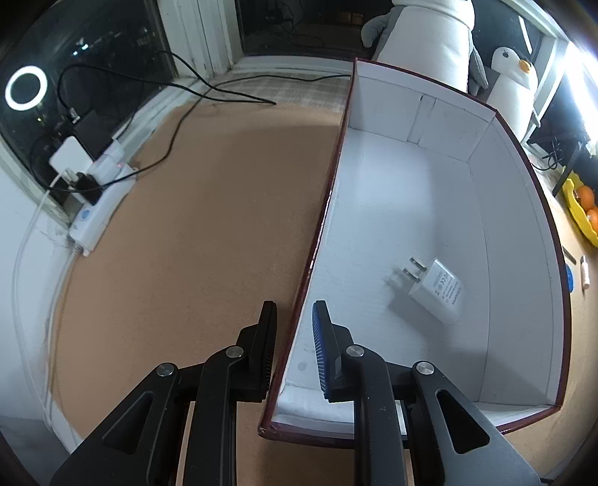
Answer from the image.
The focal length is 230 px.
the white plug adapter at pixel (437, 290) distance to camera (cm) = 15
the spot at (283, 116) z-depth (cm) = 29
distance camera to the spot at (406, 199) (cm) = 22
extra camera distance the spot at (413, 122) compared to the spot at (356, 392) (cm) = 17
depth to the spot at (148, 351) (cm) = 16
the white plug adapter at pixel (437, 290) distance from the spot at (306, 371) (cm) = 12
